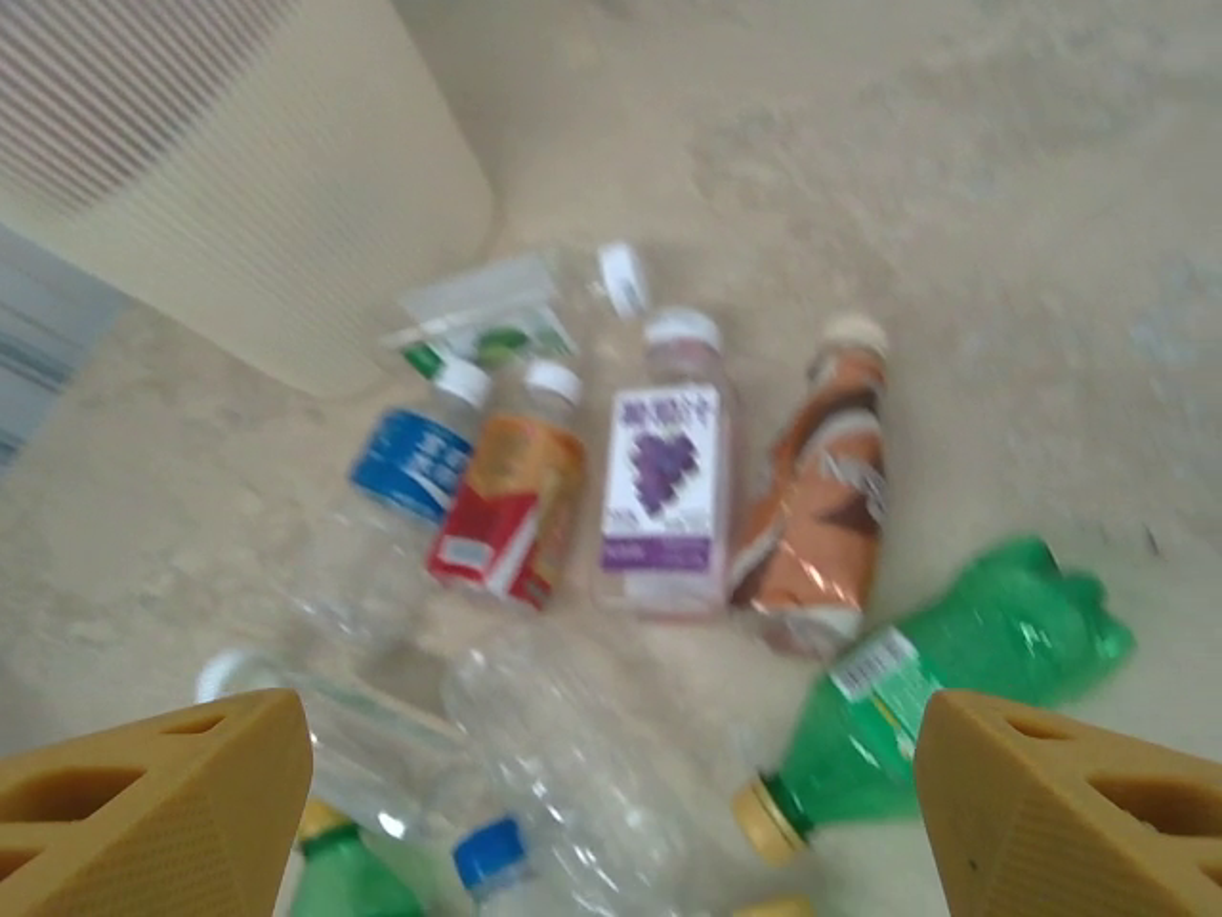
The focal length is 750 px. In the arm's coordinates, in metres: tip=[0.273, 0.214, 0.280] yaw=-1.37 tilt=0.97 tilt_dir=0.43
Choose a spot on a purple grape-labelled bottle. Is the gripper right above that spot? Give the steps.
Purple grape-labelled bottle: pixel (663, 476)
Where the gripper would land: (803, 799)
Gap right in the picture ~ -0.049 m
Gap up in the picture ~ 0.140 m
Picture right, in the arm's axes = (cos(yaw), sin(yaw)) = (cos(-1.37), sin(-1.37)) = (0.199, -0.980)
Picture up, in the arm's axes = (-sin(yaw), cos(yaw)) = (0.980, 0.199)
Move = gap right * picture right + gap up * picture up = -0.049 * (0.199, -0.980) + 0.140 * (0.980, 0.199) = (0.127, 0.076) m
New position = tip + move = (0.273, 0.214) + (0.127, 0.076) = (0.400, 0.290) m
Distance to move = sqrt(0.127**2 + 0.076**2) = 0.148 m
Lined up (within 0.02 m)? 0.148 >= 0.02, so no
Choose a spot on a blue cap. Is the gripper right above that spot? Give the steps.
Blue cap: pixel (491, 854)
Where the gripper would land: (803, 799)
Gap right in the picture ~ -0.133 m
Gap up in the picture ~ -0.020 m
Picture right, in the arm's axes = (cos(yaw), sin(yaw)) = (cos(-1.37), sin(-1.37)) = (0.199, -0.980)
Picture up, in the arm's axes = (-sin(yaw), cos(yaw)) = (0.980, 0.199)
Move = gap right * picture right + gap up * picture up = -0.133 * (0.199, -0.980) + (-0.020) * (0.980, 0.199) = (-0.046, 0.126) m
New position = tip + move = (0.273, 0.214) + (-0.046, 0.126) = (0.227, 0.340) m
Distance to move = sqrt((-0.046)**2 + 0.126**2) = 0.134 m
Lined up (within 0.02 m)? 0.134 >= 0.02, so no
